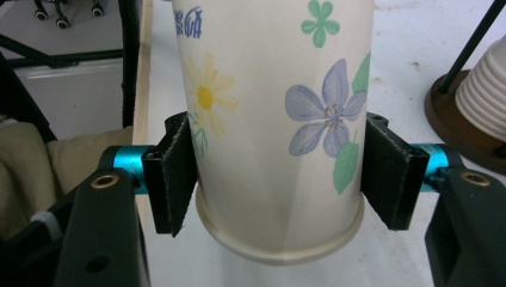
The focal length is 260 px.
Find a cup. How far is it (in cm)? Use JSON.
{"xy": [275, 55], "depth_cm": 6.5}
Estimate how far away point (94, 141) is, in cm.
32.0
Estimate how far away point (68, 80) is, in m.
1.259
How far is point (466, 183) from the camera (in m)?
0.069
